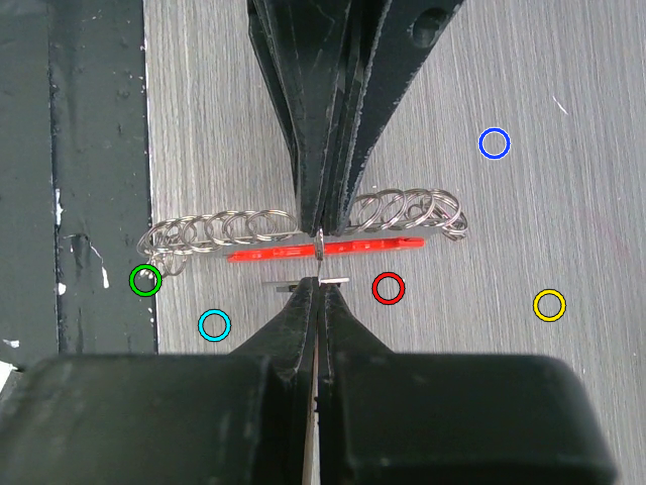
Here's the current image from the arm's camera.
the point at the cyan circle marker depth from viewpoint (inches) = 11
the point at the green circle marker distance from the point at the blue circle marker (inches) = 12
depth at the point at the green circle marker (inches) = 11
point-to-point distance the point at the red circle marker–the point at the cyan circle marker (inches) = 5
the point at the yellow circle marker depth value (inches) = 14
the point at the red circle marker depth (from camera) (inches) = 13
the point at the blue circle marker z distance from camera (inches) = 14
